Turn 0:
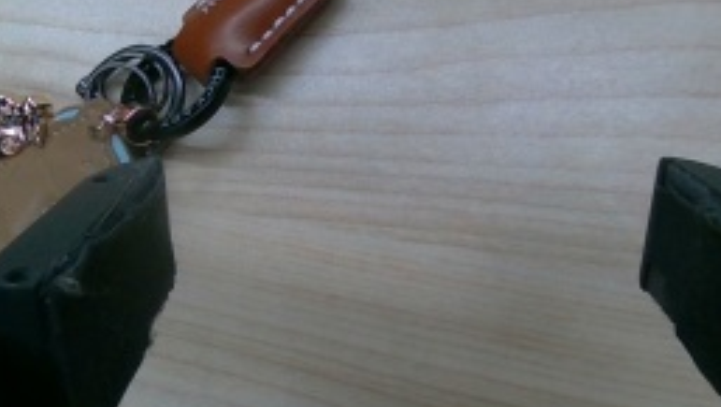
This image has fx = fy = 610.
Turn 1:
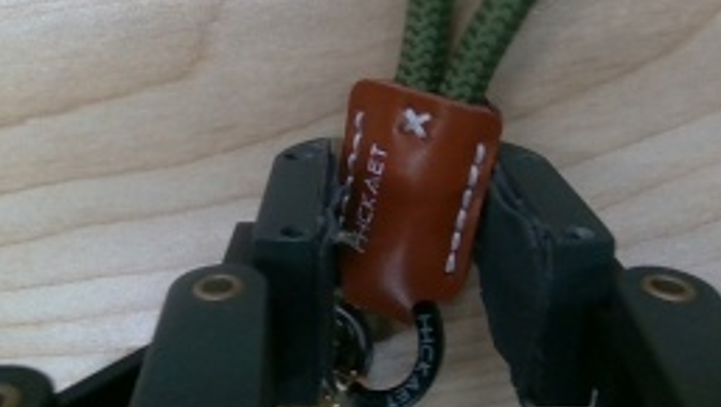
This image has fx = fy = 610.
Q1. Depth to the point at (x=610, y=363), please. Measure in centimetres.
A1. 7.2 centimetres

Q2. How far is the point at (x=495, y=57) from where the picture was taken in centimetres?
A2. 8.2 centimetres

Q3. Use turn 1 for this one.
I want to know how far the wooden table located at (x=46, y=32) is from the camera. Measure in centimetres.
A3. 10.1 centimetres

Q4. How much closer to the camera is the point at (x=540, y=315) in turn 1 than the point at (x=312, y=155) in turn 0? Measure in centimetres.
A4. 6.7 centimetres

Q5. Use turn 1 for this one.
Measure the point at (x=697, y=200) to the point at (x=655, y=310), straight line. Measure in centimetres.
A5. 5.1 centimetres

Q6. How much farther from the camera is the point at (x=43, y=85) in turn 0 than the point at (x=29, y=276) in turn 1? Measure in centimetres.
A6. 2.8 centimetres

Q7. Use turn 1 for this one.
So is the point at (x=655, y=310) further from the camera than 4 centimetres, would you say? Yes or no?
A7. Yes

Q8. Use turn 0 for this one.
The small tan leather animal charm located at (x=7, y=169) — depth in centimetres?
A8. 13.9 centimetres

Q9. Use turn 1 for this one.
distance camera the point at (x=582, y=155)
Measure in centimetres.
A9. 10.5 centimetres

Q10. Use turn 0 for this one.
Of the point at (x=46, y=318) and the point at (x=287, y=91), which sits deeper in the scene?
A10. The point at (x=287, y=91)

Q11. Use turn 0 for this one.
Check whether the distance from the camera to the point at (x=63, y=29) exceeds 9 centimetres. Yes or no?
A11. Yes

